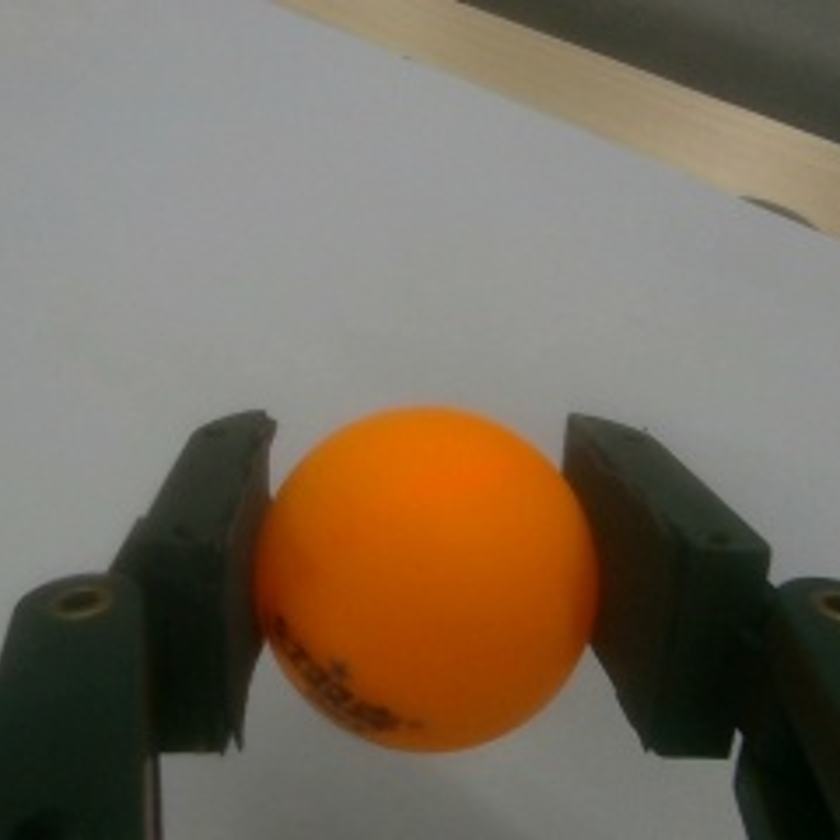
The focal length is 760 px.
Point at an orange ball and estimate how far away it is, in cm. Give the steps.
Location: (425, 565)
Edge pixels: (305, 457), (547, 700)
Apparent size = sqrt((547 - 305)^2 + (700 - 457)^2) = 343 px
Physical size ≈ 3.5 cm
Distance from the camera = focal length * physical size / apparent size = 760 * 3.5 / 343 = 7.8 cm
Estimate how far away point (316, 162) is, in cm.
26.6
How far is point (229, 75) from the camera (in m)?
0.30
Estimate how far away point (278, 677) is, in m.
0.16
